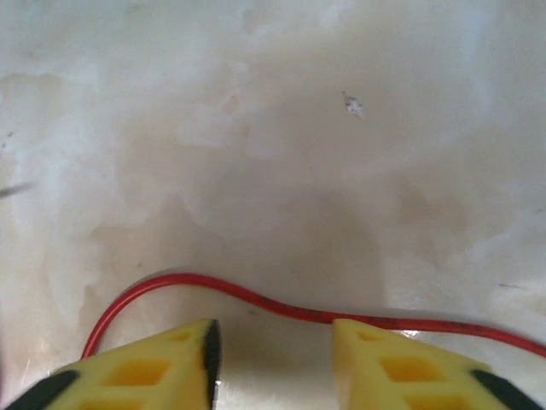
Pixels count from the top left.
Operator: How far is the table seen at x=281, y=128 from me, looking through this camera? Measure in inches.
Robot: It's 3.6 in away.
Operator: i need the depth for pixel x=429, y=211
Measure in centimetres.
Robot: 9.3 cm, roughly.
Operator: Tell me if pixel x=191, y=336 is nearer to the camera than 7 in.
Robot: Yes
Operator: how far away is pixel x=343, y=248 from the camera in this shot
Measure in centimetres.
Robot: Its depth is about 9.5 cm.
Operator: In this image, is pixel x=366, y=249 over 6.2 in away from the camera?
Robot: No
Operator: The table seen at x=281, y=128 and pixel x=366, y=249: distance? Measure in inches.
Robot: It comes to 1.6 in.
